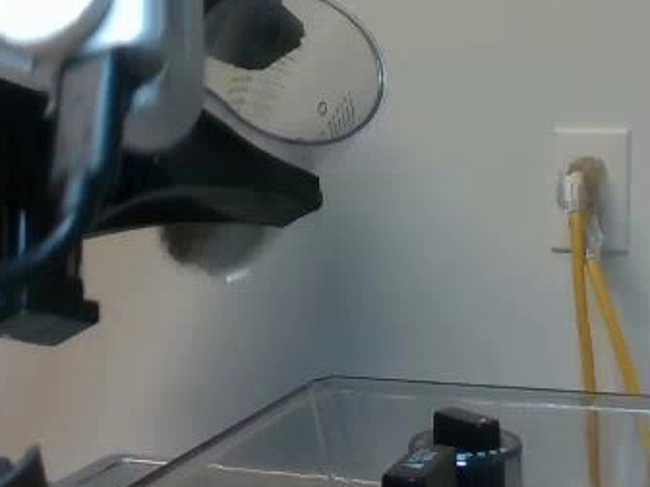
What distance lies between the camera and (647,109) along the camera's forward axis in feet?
3.786

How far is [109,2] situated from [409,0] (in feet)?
3.384

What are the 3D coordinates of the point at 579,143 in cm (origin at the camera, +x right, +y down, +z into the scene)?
(25.6, -10.1, 117.5)

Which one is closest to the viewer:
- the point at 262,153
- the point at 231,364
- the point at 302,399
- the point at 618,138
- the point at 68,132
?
the point at 68,132

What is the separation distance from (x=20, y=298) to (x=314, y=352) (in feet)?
3.374

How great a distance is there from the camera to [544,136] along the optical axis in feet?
3.891

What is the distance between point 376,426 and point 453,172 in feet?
2.816

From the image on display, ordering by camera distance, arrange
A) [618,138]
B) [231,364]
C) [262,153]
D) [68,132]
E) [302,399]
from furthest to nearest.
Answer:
[231,364] → [618,138] → [302,399] → [262,153] → [68,132]

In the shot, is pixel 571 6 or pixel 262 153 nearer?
pixel 262 153

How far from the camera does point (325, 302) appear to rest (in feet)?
4.208

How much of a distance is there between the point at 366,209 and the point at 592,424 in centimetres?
90.8

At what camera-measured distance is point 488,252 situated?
1216mm

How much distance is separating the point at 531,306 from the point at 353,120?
35.03 inches

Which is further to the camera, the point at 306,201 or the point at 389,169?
the point at 389,169

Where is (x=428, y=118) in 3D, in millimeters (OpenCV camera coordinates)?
(107, -130, 1221)

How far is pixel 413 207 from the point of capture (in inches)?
48.69

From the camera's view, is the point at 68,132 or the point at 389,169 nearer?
the point at 68,132

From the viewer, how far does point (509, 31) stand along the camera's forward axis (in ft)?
3.887

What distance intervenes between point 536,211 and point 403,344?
20.4 cm

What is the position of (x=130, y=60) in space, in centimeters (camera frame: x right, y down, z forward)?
(-3.3, -3.2, 20.8)

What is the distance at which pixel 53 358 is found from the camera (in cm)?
139.8

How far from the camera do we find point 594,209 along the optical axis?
1165 millimetres

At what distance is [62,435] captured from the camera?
1.411 meters
